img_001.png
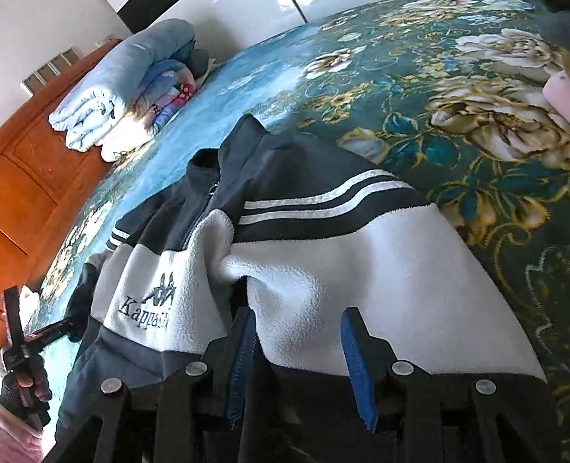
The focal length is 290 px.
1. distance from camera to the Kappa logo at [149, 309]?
30.3 centimeters
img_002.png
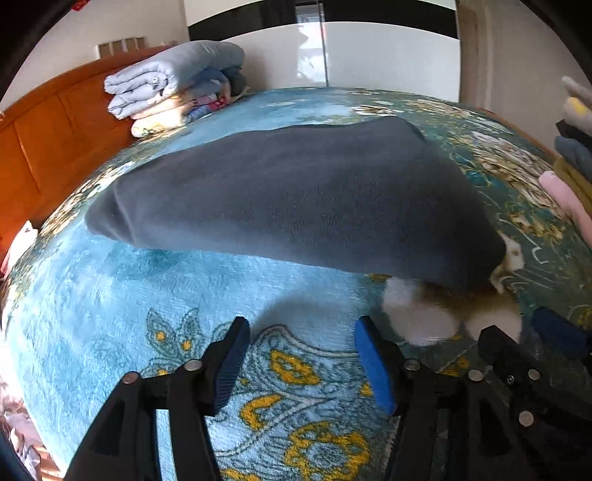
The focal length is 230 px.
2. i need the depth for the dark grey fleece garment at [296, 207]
11.8 centimeters
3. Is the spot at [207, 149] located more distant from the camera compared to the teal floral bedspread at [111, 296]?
yes
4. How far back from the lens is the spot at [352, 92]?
86.8 centimeters
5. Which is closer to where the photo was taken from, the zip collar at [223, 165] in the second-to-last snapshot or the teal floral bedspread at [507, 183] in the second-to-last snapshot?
the teal floral bedspread
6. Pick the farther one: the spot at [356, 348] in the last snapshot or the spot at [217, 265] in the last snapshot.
the spot at [217, 265] in the last snapshot
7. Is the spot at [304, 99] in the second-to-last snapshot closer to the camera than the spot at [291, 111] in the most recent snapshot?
yes
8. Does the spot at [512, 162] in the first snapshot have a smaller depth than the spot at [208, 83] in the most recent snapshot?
yes
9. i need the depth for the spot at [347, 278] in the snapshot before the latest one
17.7 centimeters
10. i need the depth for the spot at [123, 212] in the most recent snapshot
17.0 centimeters
